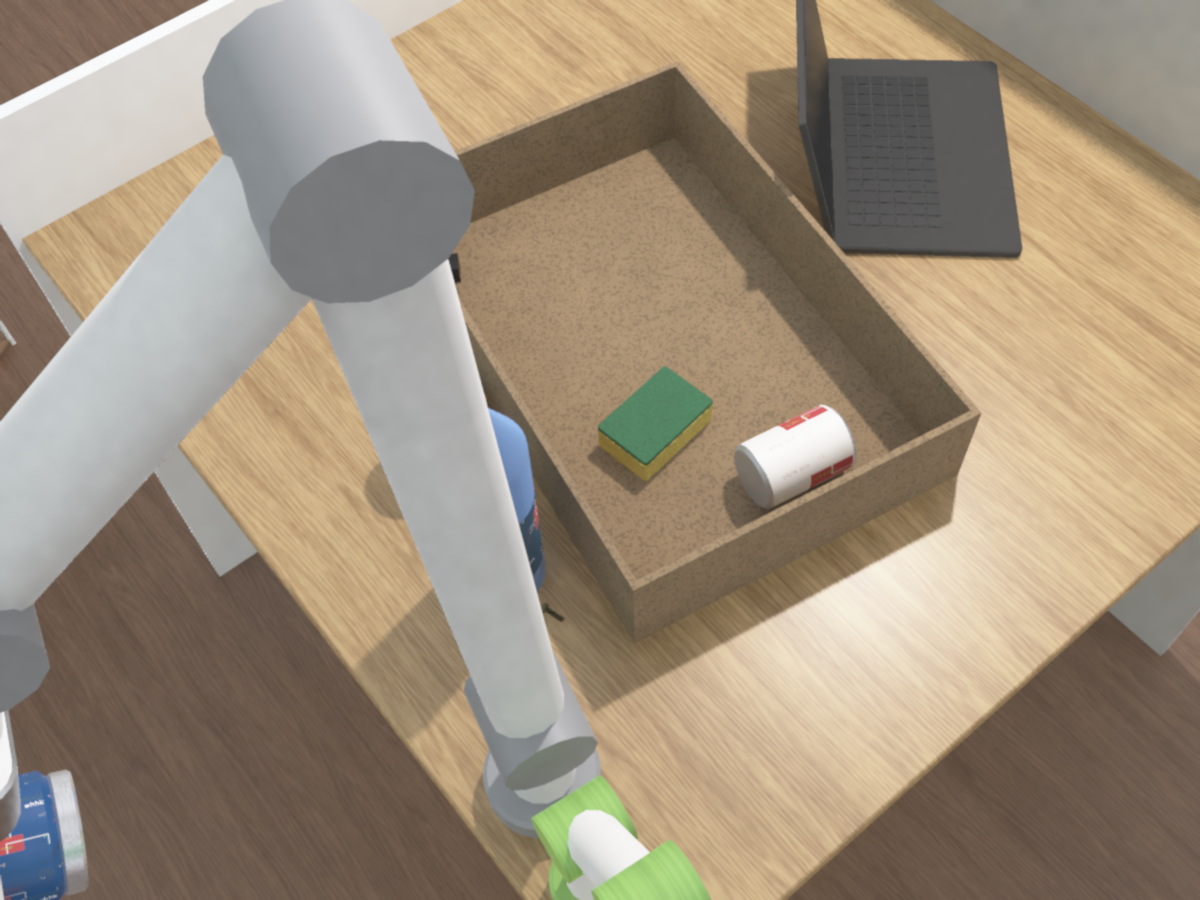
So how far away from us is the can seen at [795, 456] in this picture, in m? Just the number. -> 1.33
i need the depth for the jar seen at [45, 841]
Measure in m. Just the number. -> 0.83
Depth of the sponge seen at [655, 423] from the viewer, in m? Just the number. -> 1.40
